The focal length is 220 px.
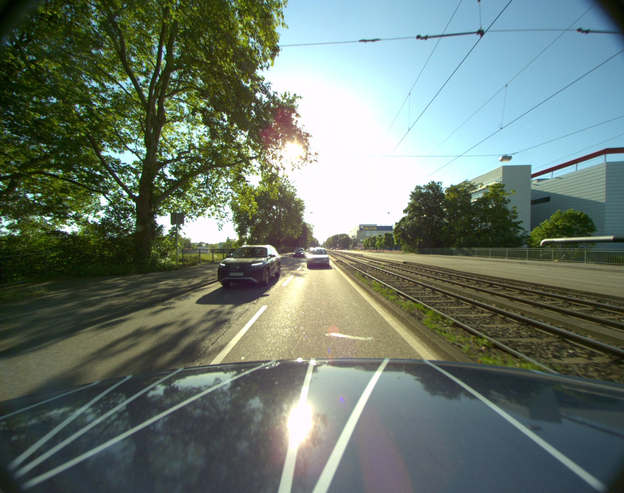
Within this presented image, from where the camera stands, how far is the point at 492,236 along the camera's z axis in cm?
3326

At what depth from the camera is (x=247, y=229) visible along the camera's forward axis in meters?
48.1

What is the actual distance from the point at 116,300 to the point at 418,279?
1307cm

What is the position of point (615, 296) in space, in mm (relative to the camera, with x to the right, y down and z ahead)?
(10483, 1667, 7607)

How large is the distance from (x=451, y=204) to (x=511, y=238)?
1398 cm

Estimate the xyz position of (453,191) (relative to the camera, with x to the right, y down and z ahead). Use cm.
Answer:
(2980, -1210, 4660)

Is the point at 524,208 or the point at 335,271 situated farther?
the point at 524,208

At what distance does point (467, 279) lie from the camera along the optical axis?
1154cm

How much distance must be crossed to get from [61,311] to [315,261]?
40.4ft

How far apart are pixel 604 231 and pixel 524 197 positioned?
1719 centimetres

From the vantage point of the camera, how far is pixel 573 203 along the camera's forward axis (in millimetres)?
58700

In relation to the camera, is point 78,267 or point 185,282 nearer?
point 185,282

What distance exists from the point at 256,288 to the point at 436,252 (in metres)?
43.0

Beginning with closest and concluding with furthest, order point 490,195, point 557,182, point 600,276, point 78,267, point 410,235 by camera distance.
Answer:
point 78,267 → point 600,276 → point 490,195 → point 410,235 → point 557,182

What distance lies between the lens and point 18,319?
4.72 meters

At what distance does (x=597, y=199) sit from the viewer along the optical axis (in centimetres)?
5342

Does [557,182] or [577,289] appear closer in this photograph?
[577,289]

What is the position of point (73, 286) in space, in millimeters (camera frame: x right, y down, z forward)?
(-9037, 1429, 8259)

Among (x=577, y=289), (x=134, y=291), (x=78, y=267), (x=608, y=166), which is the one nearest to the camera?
(x=134, y=291)

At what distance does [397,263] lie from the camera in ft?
71.0

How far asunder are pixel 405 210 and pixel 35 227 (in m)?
56.0

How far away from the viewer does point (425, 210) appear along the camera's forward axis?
47190 mm

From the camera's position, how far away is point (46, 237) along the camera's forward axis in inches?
487
